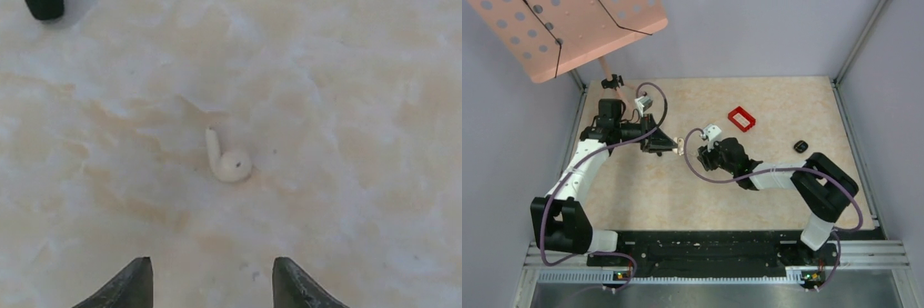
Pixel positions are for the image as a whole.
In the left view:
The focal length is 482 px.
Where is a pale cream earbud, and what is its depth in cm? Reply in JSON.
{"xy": [228, 161], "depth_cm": 23.1}
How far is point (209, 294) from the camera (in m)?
0.216
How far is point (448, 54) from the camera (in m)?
0.252
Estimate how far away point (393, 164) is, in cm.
23.3
